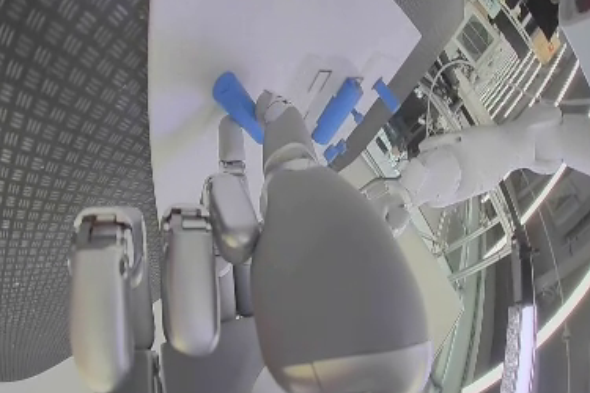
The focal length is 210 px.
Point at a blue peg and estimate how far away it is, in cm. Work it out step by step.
Location: (235, 106)
Edge pixels: (231, 117), (253, 99)
Span in the image = sqrt((253 - 231)**2 + (117 - 99)**2) = 28 px
True span ~ 1.6 cm
Depth = focal length * true span / span in the image = 210 * 1.6 / 28 = 12.0 cm
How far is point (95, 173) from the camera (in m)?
0.100
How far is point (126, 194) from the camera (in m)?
0.131
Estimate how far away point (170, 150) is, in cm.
12.6
